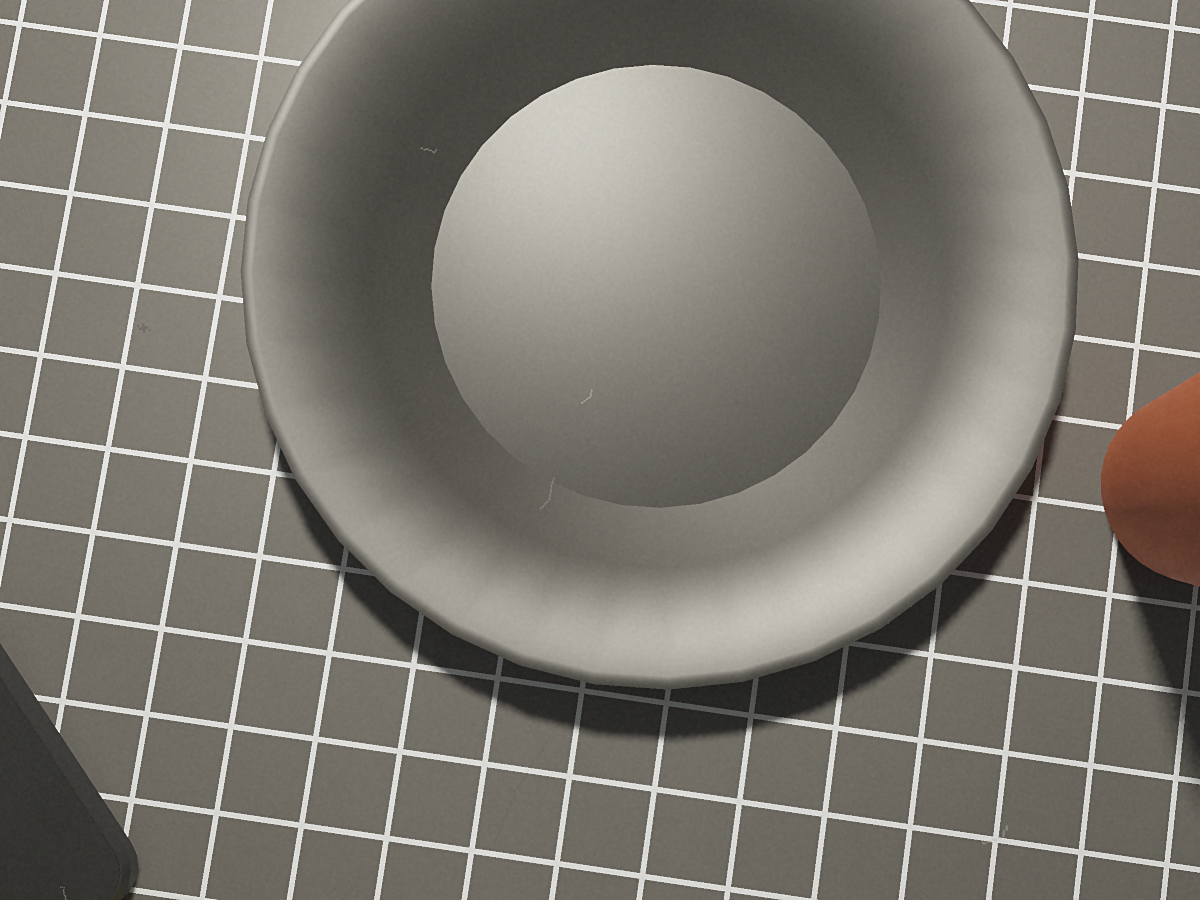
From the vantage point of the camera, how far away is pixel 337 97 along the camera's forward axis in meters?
0.32

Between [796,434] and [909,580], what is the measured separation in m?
0.05

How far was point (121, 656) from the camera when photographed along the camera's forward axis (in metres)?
0.33

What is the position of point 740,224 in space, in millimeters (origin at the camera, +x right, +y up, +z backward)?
(36, 58, -332)

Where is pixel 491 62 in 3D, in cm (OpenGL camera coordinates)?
(-2.8, 9.9, -33.1)

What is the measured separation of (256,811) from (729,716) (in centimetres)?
12.1

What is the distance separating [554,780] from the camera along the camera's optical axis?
1.062 ft

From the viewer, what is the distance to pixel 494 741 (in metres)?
0.33

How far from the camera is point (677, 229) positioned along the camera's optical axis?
13.08 inches

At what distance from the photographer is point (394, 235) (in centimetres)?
32.8

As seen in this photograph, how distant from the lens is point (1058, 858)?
322mm

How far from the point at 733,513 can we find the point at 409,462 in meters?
0.08

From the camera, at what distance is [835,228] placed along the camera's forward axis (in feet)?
1.09

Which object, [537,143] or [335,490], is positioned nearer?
[335,490]

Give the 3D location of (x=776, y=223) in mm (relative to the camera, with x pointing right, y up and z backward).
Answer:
(45, 58, -332)

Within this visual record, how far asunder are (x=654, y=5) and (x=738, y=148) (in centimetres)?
4.2

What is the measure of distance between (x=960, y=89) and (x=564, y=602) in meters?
0.16

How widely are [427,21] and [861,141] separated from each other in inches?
4.48

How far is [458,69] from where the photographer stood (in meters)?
0.33
